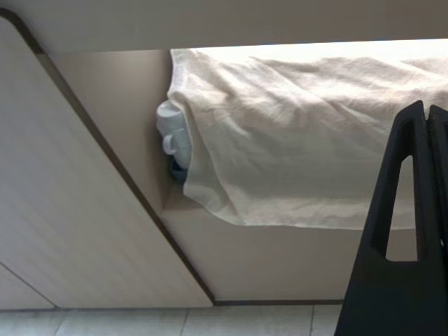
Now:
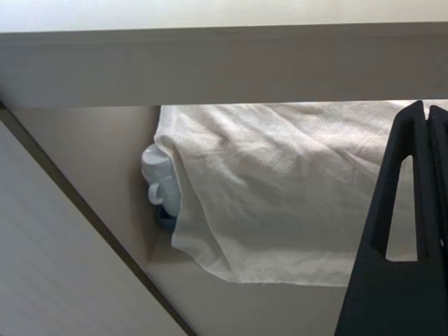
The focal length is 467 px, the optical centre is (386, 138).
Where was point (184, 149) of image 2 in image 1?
[195, 103]
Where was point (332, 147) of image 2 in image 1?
[327, 100]
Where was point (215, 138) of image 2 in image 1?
[222, 94]
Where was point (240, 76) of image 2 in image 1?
[244, 18]
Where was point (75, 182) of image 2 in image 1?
[100, 126]
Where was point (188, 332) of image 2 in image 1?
[198, 281]
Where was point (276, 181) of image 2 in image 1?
[277, 132]
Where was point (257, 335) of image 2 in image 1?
[261, 285]
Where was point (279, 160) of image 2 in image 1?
[280, 112]
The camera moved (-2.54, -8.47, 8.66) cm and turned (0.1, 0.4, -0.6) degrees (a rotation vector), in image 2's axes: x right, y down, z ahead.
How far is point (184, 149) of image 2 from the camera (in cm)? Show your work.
Match in image 1: (195, 103)
Lens distortion: small
With the camera's turn undone = (195, 103) rotated by (-0.1, -0.4, 0.6) degrees = (192, 102)
Parallax in y = 102 − 149 = -47 px
Pixels from centre = 102 − 138 = -36 px
Depth = (focal length × move down − pixels from centre × move ahead) ÷ parallax = (467 × (-8.47) − (-36) × 8.66) ÷ (-47) = (-3955.49 − (-311.76)) ÷ (-47) = -3643.73 ÷ (-47) = 77.5 cm
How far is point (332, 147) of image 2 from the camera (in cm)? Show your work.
Match in image 1: (327, 100)
Lens distortion: small
With the camera's turn undone = (327, 100) rotated by (-0.1, -0.4, 0.6) degrees = (324, 100)
Parallax in y = 100 − 147 = -47 px
Pixels from centre = 100 − 138 = -38 px
Depth = (focal length × move down − pixels from centre × move ahead) ÷ parallax = (467 × (-8.47) − (-38) × 8.66) ÷ (-47) = (-3955.49 − (-329.08)) ÷ (-47) = -3626.41 ÷ (-47) = 77.2 cm
